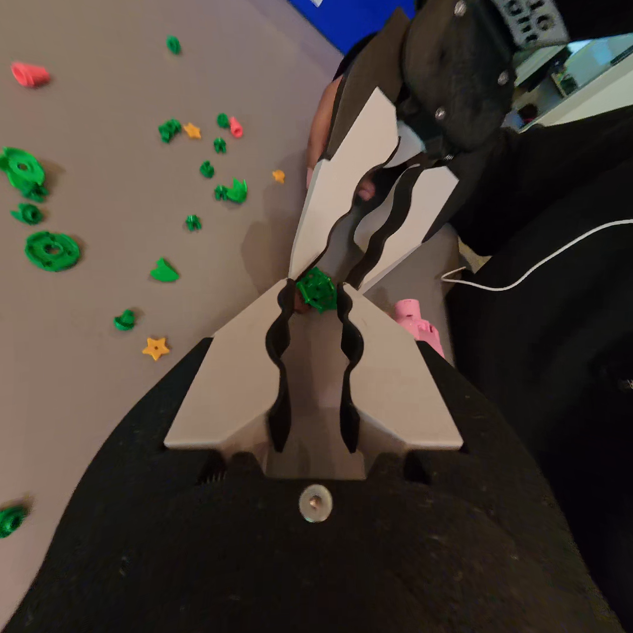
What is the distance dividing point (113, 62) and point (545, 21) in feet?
0.708

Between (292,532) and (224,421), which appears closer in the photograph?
(292,532)

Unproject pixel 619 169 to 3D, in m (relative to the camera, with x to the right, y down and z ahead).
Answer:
(0.272, -0.133, 0.247)

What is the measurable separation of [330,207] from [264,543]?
13.4 centimetres

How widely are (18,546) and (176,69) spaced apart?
0.248 meters

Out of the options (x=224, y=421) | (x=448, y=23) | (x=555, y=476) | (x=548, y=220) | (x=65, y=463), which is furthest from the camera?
(x=548, y=220)

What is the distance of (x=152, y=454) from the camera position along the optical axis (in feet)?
0.204

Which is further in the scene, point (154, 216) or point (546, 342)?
point (546, 342)

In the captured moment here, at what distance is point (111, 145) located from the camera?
0.469 feet

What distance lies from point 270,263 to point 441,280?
201 millimetres

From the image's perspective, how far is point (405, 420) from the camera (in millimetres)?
69

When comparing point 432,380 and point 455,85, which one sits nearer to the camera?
point 432,380

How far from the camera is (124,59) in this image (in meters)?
0.161

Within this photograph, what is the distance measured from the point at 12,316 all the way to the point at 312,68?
32.0 cm

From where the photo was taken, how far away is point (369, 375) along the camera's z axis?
8.1 cm

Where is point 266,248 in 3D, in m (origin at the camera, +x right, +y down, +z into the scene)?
(-0.032, -0.044, 0.180)

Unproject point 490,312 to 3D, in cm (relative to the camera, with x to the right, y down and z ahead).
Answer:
(16.5, -0.4, 26.5)

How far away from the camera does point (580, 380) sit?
215 mm

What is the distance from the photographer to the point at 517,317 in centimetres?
24.9

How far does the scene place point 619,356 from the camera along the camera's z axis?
0.674 feet

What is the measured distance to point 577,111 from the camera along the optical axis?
2.069 m

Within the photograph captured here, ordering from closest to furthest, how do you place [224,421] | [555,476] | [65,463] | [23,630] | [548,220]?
[23,630]
[224,421]
[65,463]
[555,476]
[548,220]

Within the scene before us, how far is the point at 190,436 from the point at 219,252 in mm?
117
